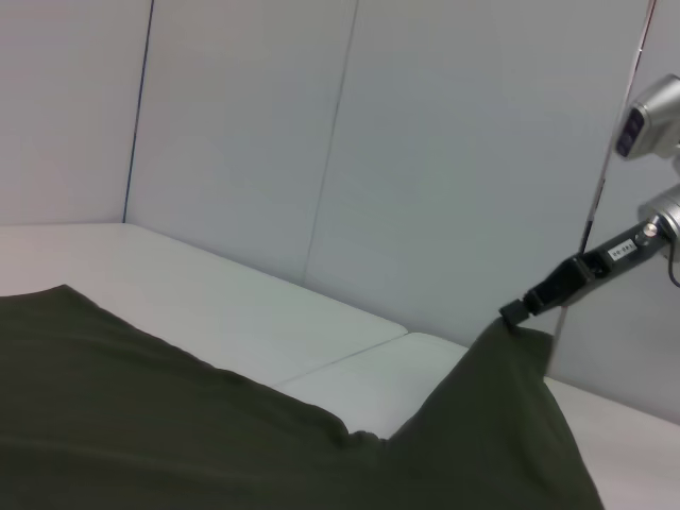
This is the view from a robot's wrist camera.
Point x=574, y=148 — depth? Tell me briefly. The image puts point x=574, y=148 at a depth of 75.0 centimeters.
What is the range offset of point x=623, y=40 behind point x=146, y=353? Tell me briefly. Relative to point x=146, y=353, point x=623, y=40 is further back by 12.3 centimeters.
please estimate depth for point x=300, y=152
Tell me briefly. The image puts point x=300, y=152 at a depth of 93.9 centimeters.
Need depth of point x=564, y=485 from the camera. Tell me briefly. Measured from the camera, point x=564, y=485 is 47.6 centimeters away.
closer to camera: point x=252, y=364 or point x=116, y=395? Answer in a sentence. The nearer to the camera, of point x=252, y=364 and point x=116, y=395, is point x=116, y=395.
